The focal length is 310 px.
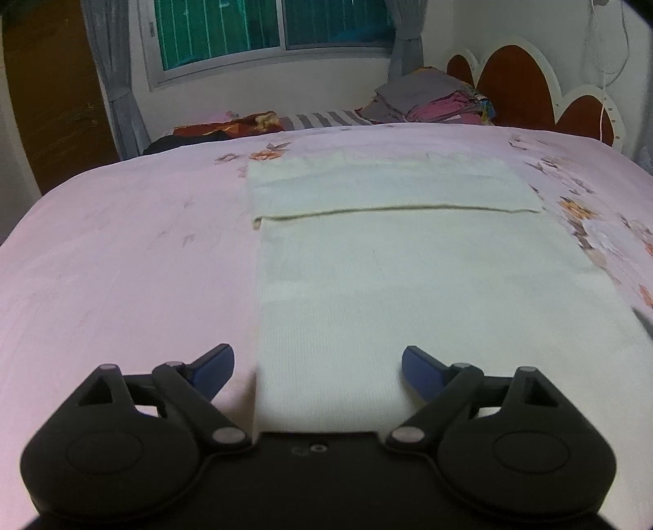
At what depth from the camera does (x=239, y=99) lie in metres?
1.63

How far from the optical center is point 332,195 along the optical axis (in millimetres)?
343

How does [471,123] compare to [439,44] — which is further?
[439,44]

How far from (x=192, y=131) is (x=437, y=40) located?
1.71 metres

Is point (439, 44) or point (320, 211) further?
point (439, 44)

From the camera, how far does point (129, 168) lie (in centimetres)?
49.1

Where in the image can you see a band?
(388,184)

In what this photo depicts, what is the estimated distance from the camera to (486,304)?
0.21 meters

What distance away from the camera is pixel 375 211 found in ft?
1.03

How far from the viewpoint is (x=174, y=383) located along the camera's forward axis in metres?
0.08

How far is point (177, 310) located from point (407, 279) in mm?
186

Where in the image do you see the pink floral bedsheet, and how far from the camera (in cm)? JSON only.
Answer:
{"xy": [123, 245], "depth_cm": 29.8}

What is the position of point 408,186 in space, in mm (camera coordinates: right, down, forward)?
(109, -112, 356)

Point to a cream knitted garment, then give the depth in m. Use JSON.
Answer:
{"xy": [408, 265], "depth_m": 0.250}

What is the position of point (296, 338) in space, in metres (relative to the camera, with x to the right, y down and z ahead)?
(-0.016, 0.041, 0.201)

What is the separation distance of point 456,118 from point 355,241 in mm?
1392

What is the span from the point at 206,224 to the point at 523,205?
39.1 cm

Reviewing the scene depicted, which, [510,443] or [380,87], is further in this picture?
[380,87]

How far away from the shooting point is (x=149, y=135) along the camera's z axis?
62.71 inches

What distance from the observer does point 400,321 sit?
0.678 ft
